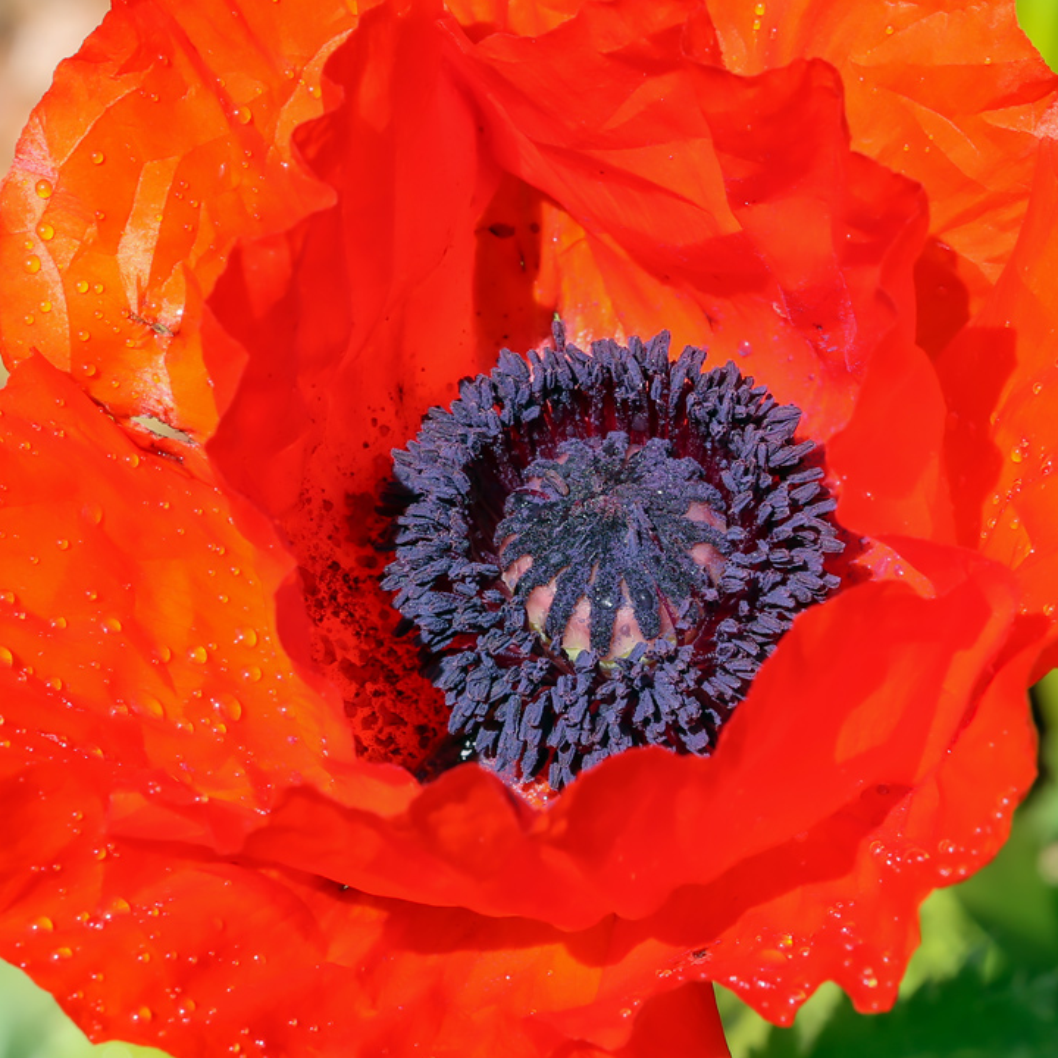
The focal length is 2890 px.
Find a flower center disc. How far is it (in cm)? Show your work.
Location: (606, 551)
Edges: (450, 729), (763, 391)
Apparent size = √((763 − 450)² + (729 − 391)²) = 461 px
Real size ≈ 4.7 cm
Distance = focal length × real size / apparent size = 2890 × 4.7 / 461 = 29.5 cm
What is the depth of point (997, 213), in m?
0.265
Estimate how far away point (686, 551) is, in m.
0.295
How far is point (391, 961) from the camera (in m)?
0.249
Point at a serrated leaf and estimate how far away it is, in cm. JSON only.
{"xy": [970, 1051], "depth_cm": 27.3}
